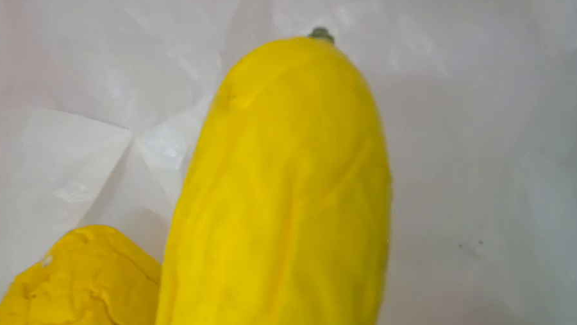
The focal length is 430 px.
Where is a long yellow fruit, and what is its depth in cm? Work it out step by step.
Position in the image: (275, 260)
Opposite edges: (162, 276), (379, 303)
Span in the image = sqrt((379 - 162)**2 + (303 - 276)**2) = 219 px
Physical span ~ 3.7 cm
Distance from the camera = focal length * physical span / span in the image = 430 * 3.7 / 219 = 7.3 cm
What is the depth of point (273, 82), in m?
0.074
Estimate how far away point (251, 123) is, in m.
0.073
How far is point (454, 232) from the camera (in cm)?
16.7
